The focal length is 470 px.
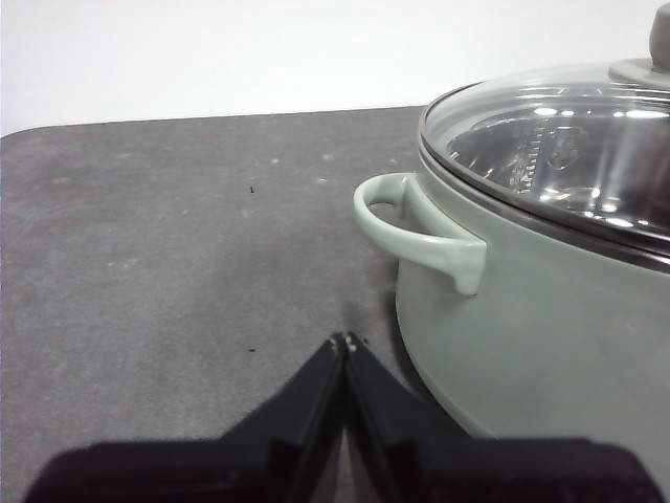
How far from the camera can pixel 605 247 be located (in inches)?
5.88

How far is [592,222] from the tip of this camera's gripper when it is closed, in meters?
0.089

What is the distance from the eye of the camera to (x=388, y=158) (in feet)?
1.939

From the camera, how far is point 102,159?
1.959ft

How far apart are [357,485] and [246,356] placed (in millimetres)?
212

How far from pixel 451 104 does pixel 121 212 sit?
0.347 metres

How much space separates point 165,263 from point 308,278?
0.122m

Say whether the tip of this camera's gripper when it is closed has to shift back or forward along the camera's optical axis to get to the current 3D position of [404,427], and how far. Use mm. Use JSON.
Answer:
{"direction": "back", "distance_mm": 51}

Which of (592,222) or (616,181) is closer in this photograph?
(592,222)

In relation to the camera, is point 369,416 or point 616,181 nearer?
point 369,416

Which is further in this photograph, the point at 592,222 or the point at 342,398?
the point at 592,222

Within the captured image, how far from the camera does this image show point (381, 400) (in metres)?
0.092

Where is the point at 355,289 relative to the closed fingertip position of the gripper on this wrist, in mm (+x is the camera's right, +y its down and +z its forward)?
(10, 2, 232)

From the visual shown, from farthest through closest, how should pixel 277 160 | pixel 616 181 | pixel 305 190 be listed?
pixel 277 160, pixel 305 190, pixel 616 181

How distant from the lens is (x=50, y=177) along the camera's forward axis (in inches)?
21.63

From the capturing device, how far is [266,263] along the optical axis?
39.5cm

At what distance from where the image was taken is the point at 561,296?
0.541 feet

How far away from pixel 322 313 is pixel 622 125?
9.37 inches

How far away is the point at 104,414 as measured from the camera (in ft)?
0.878

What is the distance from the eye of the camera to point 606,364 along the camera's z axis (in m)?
0.163

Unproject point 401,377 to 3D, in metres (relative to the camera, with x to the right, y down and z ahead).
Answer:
(0.036, 0.076, 0.289)

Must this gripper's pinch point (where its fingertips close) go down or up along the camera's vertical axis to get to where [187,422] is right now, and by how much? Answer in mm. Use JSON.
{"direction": "down", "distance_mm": 67}

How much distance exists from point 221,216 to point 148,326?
16.3cm

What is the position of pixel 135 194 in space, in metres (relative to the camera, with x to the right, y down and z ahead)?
(-0.222, -0.062, 0.511)

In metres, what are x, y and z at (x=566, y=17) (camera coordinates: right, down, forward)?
(0.356, -0.374, 0.759)

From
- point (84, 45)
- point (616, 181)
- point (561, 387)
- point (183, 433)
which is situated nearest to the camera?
point (561, 387)

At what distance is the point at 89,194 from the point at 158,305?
9.25 inches
